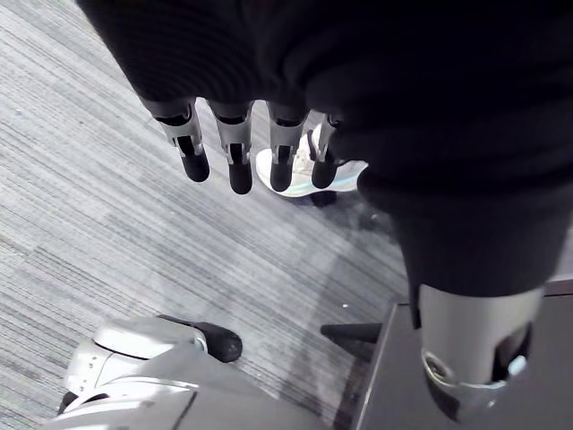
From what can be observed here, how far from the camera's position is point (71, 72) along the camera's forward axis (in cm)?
55.0

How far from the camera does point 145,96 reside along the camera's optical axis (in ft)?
0.27

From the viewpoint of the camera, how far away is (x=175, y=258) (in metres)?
0.55

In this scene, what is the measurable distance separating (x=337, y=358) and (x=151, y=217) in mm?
521

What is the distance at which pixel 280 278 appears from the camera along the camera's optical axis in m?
0.62

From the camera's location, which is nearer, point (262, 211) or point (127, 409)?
point (127, 409)

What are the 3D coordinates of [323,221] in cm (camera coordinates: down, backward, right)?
(-0.7, -69.4, 7.9)

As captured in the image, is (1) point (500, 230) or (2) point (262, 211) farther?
(2) point (262, 211)

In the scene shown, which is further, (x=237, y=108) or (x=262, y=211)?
(x=262, y=211)

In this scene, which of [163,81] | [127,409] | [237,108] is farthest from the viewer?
[127,409]

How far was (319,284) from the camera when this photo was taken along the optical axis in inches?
25.75

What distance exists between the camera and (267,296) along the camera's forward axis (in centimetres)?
60.2

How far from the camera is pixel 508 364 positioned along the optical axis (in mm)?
62

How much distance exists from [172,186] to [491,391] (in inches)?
23.96

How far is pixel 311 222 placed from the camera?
0.68 meters

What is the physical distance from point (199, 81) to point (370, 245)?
711mm

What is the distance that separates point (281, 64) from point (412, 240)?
1.81 inches

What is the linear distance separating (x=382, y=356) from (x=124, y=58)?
48.9cm

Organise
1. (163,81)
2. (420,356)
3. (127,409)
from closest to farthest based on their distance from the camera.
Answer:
(163,81) → (127,409) → (420,356)

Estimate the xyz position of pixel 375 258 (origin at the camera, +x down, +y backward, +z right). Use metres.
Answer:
(0.092, -0.733, 0.225)

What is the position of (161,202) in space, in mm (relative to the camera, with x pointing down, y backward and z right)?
(-45, -564, -275)

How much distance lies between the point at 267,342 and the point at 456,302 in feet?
1.92

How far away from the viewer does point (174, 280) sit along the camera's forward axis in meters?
0.54
